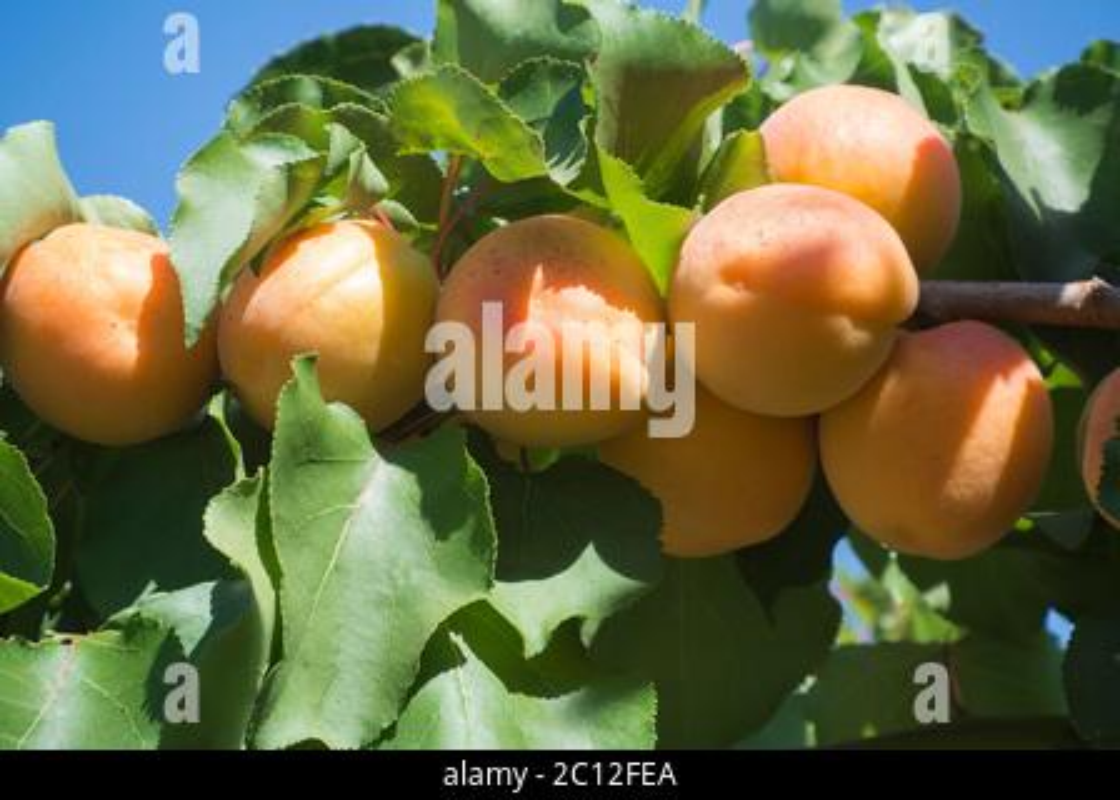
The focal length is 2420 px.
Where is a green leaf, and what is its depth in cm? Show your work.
Location: (361, 566)
Opposite edges: (336, 746), (361, 421)
Apparent size = sqrt((361 - 336)^2 + (746 - 421)^2) = 326 px
Real size: about 6.4 cm
Distance = focal length * real size / apparent size = 2420 * 6.4 / 326 = 47.5 cm
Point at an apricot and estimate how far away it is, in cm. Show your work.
Location: (791, 298)
Opposite edges: (683, 356), (901, 241)
Apparent size = sqrt((901 - 683)^2 + (356 - 241)^2) = 246 px
Real size: about 5.1 cm
Distance = focal length * real size / apparent size = 2420 * 5.1 / 246 = 50.2 cm
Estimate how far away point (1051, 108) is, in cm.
59.3
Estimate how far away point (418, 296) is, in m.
0.516
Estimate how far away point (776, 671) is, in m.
0.599
